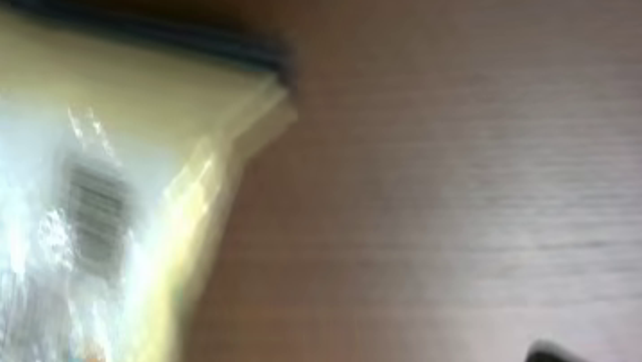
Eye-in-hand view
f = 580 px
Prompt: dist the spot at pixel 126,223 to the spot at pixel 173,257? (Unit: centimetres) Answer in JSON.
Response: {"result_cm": 1.7}

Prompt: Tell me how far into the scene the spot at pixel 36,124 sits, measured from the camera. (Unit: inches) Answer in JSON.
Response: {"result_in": 5.6}

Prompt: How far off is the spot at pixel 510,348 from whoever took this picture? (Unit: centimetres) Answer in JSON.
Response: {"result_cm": 19.2}

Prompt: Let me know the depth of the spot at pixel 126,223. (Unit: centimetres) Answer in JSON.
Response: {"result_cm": 15.6}

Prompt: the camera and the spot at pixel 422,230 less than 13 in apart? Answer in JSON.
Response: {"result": true}

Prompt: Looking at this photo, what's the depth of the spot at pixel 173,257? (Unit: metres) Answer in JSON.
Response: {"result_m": 0.165}

